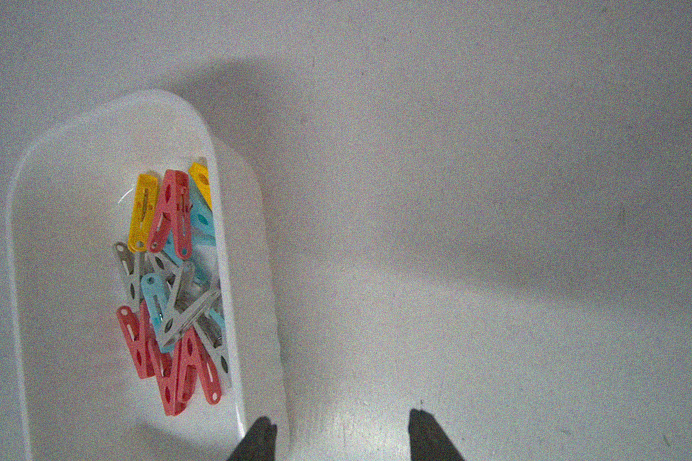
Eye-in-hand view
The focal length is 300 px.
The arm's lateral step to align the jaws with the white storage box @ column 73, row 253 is 178 millimeters left.
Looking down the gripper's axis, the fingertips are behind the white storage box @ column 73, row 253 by 131 millimeters.
